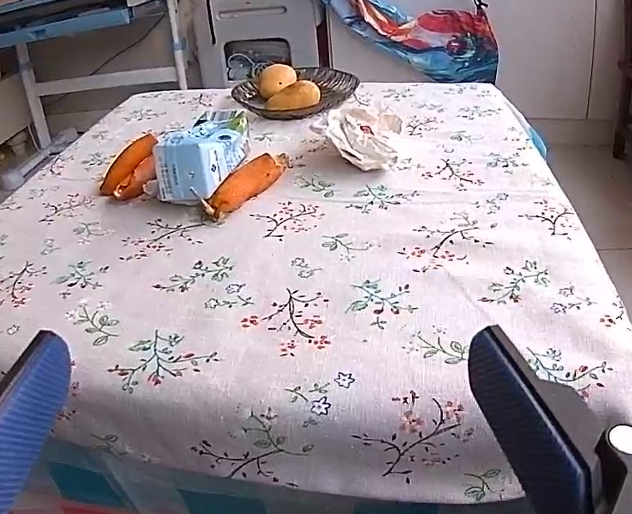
Input: What's the distance to point <375, 48> from the camera position? In m, please. Round it. Digits only.
Output: 1.31
Input: What's the distance to point <282, 480> from the camera position? In m, please. Round it. Digits only.
Output: 0.25
Input: What's the distance to point <566, 344> from the camera position? In m, please. Round it. Digits only.
Output: 0.24
Input: What's the distance to point <241, 375> from the camera position? In m, please. Round it. Digits only.
Output: 0.25
